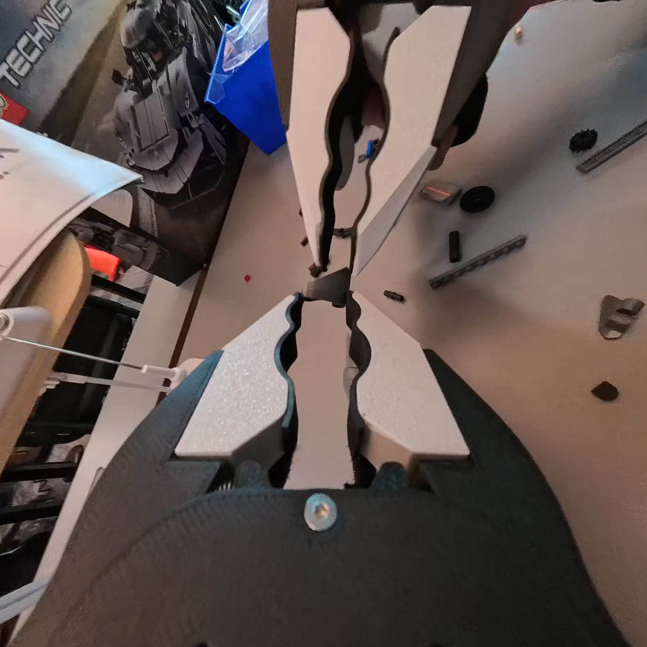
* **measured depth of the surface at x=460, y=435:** 7 cm
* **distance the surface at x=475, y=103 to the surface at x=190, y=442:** 17 cm
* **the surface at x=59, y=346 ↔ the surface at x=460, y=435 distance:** 22 cm
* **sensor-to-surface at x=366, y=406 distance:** 7 cm
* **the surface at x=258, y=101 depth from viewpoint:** 35 cm
